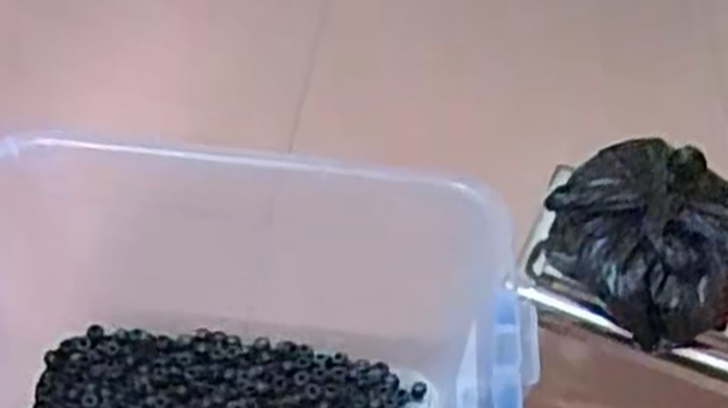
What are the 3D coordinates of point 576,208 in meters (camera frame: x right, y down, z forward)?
(0.198, 0.004, 0.918)

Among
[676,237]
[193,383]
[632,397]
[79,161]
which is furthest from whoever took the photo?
[79,161]

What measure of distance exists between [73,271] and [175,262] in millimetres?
162

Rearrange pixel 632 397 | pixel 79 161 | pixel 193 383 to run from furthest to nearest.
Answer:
1. pixel 79 161
2. pixel 632 397
3. pixel 193 383

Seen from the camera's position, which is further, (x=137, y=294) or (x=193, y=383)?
(x=137, y=294)

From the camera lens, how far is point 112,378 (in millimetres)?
979

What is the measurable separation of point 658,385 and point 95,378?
0.592 metres

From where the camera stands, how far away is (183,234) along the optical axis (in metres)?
1.301

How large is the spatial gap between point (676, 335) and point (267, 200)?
542 mm

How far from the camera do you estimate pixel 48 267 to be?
1.397 meters

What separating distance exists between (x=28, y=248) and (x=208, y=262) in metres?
0.272

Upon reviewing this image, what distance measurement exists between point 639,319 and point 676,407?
11.51 inches

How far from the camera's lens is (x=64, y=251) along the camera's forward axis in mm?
1389

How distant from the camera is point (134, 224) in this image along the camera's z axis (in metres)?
1.344

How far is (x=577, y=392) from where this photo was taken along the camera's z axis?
1114 millimetres

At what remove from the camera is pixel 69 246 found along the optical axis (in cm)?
138.6

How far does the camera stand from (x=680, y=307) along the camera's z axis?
2.673ft

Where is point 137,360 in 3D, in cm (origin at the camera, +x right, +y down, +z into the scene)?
(-22.7, 15.7, 99.4)

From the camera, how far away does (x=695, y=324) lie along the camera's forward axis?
81.4 cm

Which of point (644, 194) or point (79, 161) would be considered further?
point (79, 161)

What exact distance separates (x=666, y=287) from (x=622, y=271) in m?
0.043

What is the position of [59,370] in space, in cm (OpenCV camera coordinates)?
(-30.2, 16.6, 98.5)

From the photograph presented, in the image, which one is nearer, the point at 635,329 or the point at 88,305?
the point at 635,329
